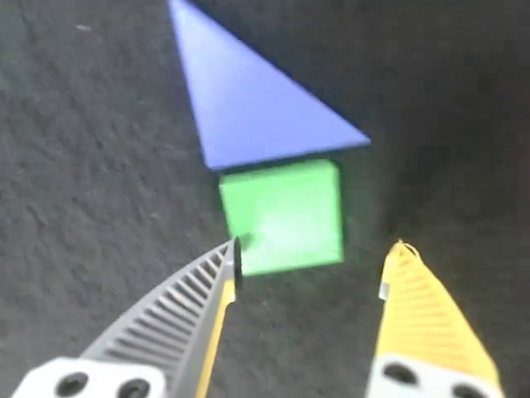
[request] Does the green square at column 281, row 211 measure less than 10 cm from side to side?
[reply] yes
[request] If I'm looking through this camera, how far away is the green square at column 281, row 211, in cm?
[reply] 12.5 cm
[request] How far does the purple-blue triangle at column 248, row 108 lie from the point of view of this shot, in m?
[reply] 0.112 m
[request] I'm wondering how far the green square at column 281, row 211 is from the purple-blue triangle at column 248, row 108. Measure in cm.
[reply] 3.6 cm
